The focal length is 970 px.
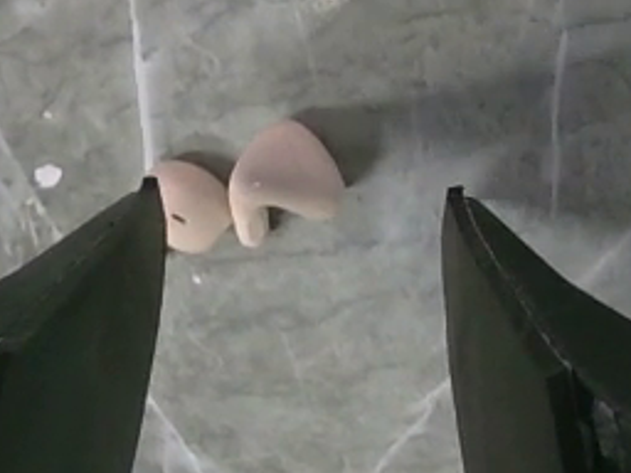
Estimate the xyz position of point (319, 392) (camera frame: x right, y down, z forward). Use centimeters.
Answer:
(0.1, 3.1, 20.4)

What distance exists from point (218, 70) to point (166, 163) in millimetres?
21

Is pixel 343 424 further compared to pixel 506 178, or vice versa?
pixel 343 424

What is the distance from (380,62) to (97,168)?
0.07 meters

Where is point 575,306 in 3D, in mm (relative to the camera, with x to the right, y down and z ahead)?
(26, 7, 98)

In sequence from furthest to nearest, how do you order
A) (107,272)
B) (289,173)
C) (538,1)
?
(289,173)
(538,1)
(107,272)

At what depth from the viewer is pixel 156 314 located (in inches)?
5.60

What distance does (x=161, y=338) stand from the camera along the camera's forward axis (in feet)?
0.71

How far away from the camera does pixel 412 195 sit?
6.50 inches

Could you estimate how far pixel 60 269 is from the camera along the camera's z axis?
11.0cm

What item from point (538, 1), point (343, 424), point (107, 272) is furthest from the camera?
point (343, 424)

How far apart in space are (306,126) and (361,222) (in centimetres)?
2.0

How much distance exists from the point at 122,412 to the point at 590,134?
0.08 meters

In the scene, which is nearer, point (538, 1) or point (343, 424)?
point (538, 1)

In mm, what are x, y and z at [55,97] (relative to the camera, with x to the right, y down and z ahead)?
(-51, -28, 190)

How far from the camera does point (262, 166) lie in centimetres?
16.1

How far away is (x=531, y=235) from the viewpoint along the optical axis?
0.16 meters

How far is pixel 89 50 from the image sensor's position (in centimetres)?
17.9

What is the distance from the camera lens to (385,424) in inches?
7.88

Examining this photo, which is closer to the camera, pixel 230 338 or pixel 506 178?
pixel 506 178

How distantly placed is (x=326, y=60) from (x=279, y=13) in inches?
0.43

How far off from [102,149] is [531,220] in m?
0.09

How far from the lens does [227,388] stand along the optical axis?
21.6 cm
